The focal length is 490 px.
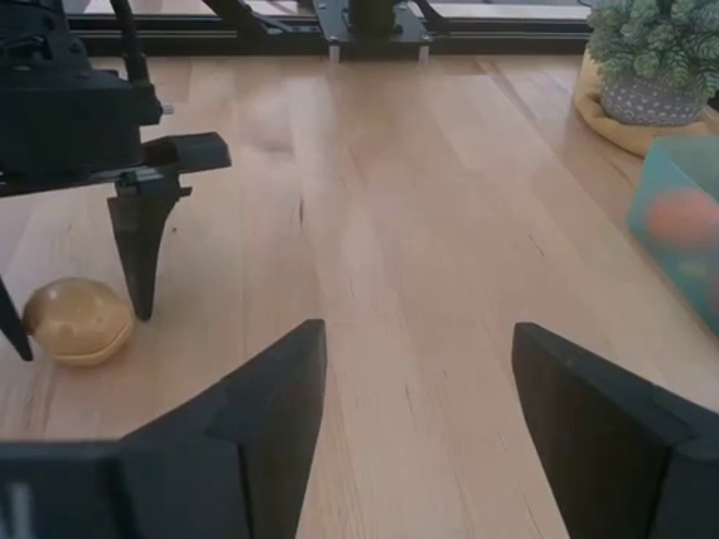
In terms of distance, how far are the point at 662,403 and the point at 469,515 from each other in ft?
0.592

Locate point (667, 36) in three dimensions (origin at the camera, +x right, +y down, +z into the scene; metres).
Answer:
(0.259, -0.196, 0.391)

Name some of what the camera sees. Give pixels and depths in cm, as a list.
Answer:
- toy [78, 318]: 24.5 cm

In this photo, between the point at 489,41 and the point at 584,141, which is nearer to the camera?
the point at 584,141

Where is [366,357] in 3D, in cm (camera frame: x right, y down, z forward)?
(0.4, 5.0, 27.9)

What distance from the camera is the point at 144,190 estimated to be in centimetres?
25.4

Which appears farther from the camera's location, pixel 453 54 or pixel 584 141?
pixel 453 54

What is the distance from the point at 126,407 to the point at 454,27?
1.924 ft

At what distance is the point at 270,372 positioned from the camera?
78 millimetres

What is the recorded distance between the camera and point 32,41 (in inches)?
8.33

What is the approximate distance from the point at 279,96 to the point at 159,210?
274 millimetres

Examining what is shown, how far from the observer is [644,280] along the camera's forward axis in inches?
13.19

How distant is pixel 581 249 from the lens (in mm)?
354

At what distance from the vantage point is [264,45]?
55.9cm

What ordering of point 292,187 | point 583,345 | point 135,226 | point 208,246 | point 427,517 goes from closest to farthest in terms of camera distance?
point 427,517, point 135,226, point 583,345, point 208,246, point 292,187

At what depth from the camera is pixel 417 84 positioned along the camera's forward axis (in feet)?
1.762

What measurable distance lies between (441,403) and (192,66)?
46.0cm

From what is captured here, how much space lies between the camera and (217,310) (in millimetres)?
297
